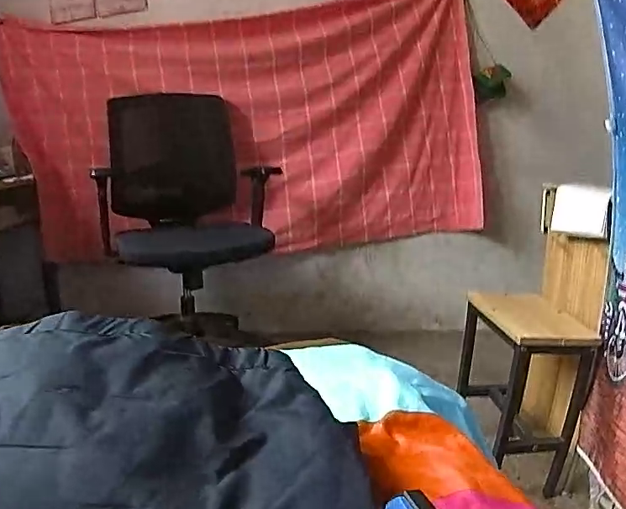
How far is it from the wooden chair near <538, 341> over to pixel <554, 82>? About 1.56 meters.
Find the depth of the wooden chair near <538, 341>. About 1.00 meters.
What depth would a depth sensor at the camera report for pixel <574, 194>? About 1.28 meters.
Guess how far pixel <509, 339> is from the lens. About 1.05 meters.
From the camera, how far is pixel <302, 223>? About 2.02 meters.
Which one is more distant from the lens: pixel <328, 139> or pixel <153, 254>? Pixel <328, 139>.
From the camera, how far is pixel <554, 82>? About 2.06 meters.
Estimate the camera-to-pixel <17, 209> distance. About 1.58 meters.
